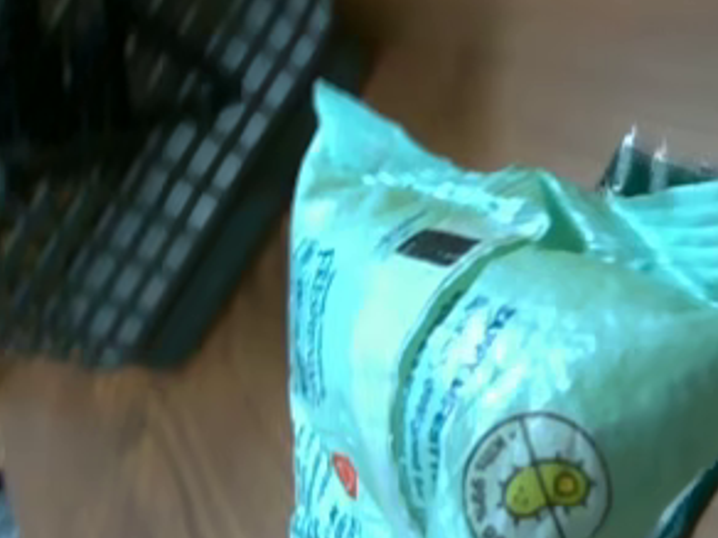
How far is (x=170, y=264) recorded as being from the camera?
24.78 inches

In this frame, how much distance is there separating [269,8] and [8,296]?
0.882 ft

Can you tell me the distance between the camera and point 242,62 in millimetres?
598

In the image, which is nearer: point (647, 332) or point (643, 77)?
point (647, 332)

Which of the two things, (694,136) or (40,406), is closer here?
(694,136)

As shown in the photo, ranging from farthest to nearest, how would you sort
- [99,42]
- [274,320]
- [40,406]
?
[40,406], [274,320], [99,42]

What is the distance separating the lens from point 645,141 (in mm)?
405

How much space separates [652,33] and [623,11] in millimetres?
34

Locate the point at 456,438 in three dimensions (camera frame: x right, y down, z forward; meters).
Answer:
(0.009, 0.016, 0.074)

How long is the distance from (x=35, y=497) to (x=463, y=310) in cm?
77.3

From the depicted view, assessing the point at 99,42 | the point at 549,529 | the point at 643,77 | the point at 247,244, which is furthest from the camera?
the point at 247,244

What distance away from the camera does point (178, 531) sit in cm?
57.0

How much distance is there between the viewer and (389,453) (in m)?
0.09

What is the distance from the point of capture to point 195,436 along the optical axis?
605mm

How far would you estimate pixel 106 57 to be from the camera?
0.34 meters

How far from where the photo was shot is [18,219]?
0.56 m

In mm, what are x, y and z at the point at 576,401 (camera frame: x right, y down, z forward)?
(20, 12, 69)

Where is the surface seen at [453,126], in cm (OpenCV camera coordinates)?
(6.4, -9.4, 53.1)

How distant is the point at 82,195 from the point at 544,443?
54.9 cm

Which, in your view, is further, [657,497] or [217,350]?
[217,350]

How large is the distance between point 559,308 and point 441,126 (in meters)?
0.48

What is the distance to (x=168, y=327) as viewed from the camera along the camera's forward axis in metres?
0.65

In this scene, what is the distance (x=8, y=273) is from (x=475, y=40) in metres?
0.35
